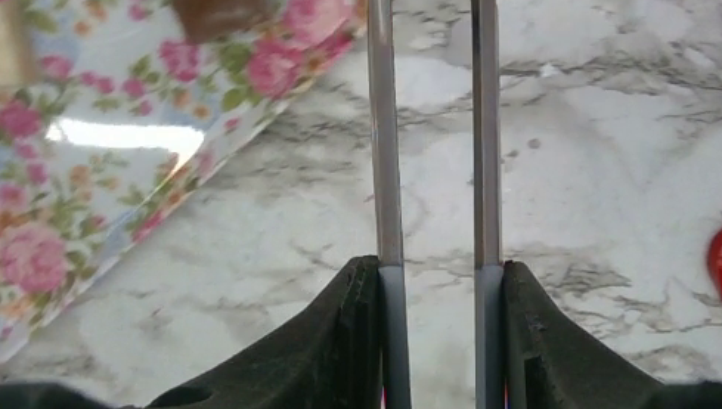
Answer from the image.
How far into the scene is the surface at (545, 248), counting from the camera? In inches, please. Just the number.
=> 13.2
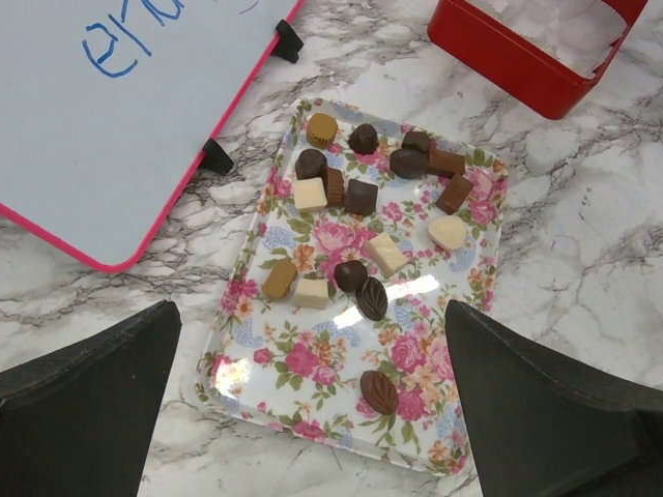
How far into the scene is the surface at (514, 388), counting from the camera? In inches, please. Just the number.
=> 3.7
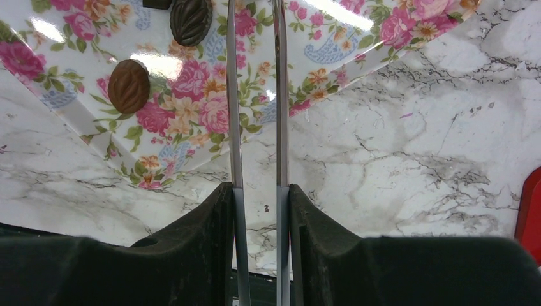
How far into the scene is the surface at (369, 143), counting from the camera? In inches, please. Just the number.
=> 10.0
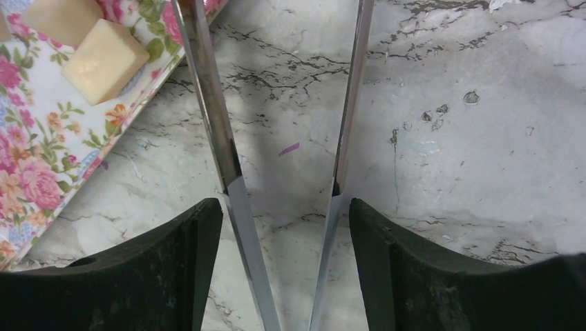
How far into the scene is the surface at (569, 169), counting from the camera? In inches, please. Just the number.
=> 5.1
